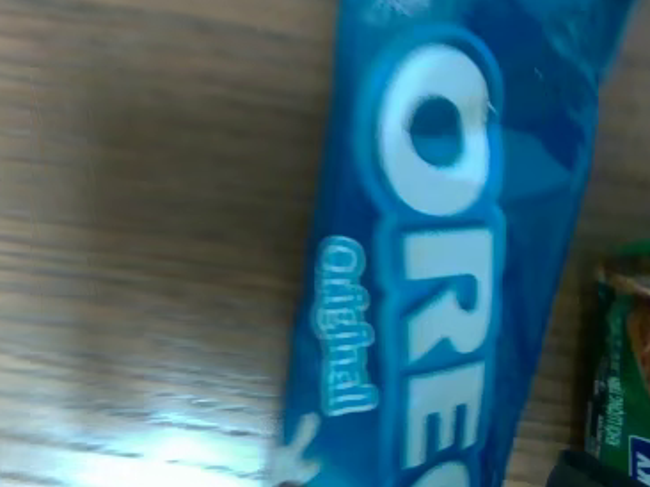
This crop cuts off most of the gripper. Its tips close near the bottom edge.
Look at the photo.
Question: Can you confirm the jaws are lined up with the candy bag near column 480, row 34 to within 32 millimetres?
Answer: Nope.

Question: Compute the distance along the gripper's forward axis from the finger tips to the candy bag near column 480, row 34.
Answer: Roughly 0.039 metres.

